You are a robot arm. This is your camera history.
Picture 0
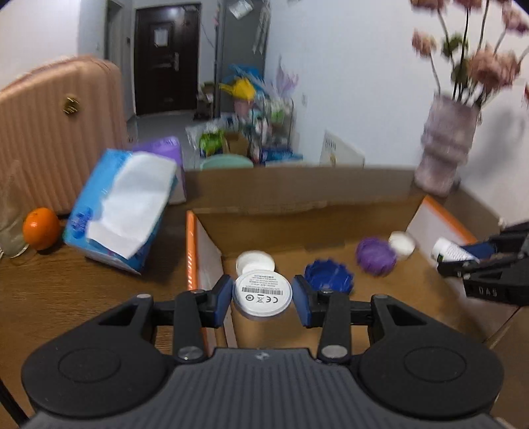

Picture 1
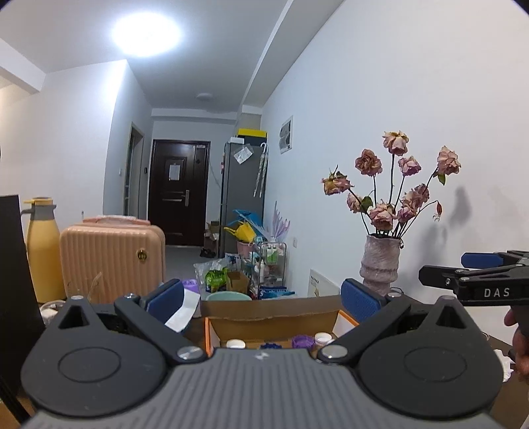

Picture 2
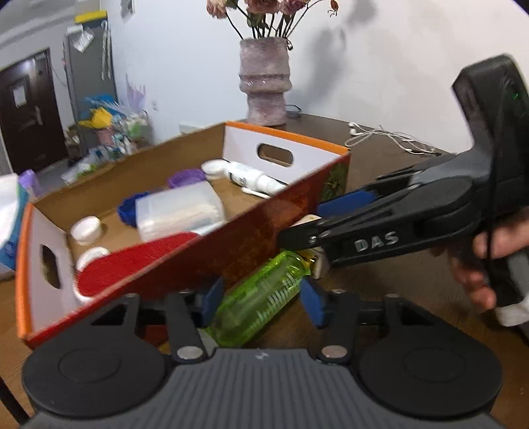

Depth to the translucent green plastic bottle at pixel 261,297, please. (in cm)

15.7

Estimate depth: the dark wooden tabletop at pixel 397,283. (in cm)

19.1

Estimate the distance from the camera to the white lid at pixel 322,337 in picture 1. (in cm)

53.2

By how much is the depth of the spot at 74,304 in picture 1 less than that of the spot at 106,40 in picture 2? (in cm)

168.1

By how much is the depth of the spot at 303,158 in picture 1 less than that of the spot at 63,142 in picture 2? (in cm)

105.4

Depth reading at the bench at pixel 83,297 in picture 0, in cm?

21.3

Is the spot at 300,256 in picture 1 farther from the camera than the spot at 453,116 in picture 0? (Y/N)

Y

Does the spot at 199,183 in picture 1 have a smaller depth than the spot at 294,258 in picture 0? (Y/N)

N

